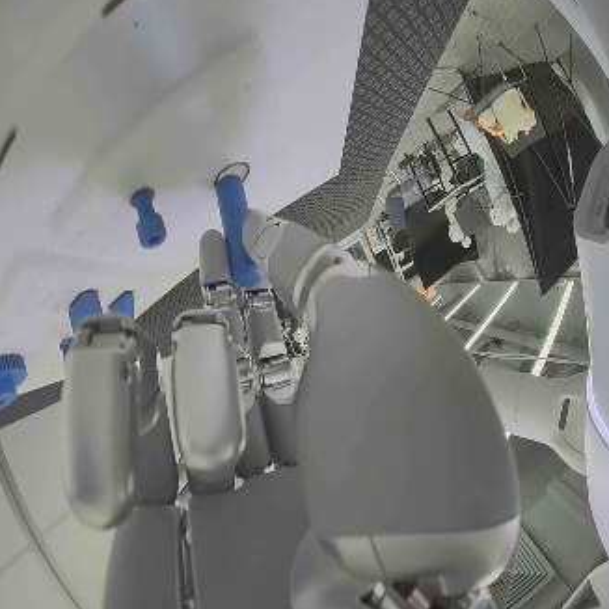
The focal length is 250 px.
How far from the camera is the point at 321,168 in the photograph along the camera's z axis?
202mm

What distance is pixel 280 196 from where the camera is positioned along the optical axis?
0.671 ft

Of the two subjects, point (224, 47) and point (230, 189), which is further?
point (230, 189)

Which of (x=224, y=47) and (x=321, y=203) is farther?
(x=321, y=203)

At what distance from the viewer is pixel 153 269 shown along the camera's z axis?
169 millimetres

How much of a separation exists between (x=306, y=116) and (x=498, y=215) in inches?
129.99

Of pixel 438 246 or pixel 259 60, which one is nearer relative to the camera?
pixel 259 60

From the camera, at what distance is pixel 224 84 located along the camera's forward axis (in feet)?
0.263

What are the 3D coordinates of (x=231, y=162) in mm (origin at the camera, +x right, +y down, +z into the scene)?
(-41, -63, 128)

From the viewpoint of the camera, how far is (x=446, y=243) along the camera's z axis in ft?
8.917

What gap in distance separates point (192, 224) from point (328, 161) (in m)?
0.117

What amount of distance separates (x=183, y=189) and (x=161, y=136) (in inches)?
1.57

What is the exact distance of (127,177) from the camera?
0.274 feet

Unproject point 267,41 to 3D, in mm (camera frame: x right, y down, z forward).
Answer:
(-15, -80, 76)

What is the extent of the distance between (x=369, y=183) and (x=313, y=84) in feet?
0.769

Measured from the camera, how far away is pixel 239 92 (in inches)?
3.52

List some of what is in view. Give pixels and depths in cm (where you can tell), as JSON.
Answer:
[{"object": "blue peg", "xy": [231, 222]}, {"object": "loose peg", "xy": [148, 216], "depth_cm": 9.5}, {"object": "board", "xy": [47, 77]}]

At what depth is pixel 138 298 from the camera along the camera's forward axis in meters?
0.192
